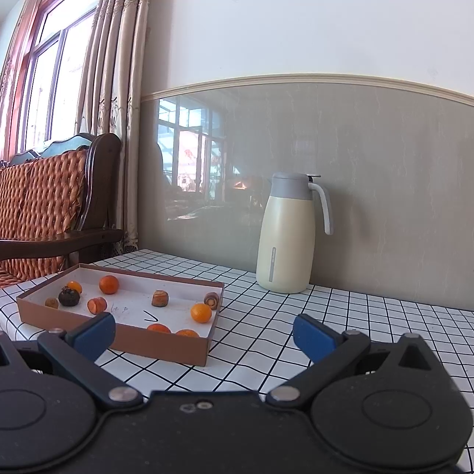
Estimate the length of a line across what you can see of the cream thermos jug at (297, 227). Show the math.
Actual span ≈ 27.5 cm
Opposite edges: (282, 293), (309, 175)
Span in pixels = √((309 − 282)² + (293 − 175)²) = 121 px
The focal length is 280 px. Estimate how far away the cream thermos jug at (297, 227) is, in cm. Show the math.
Distance = focal length × actual span / span in pixels = 280 × 27.5 / 121 = 63.6 cm
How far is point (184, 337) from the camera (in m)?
0.35
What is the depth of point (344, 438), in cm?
3.9
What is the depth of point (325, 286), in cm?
70.2
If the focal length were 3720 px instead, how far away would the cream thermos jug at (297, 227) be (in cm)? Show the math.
Distance = focal length × actual span / span in pixels = 3720 × 27.5 / 121 = 845.5 cm
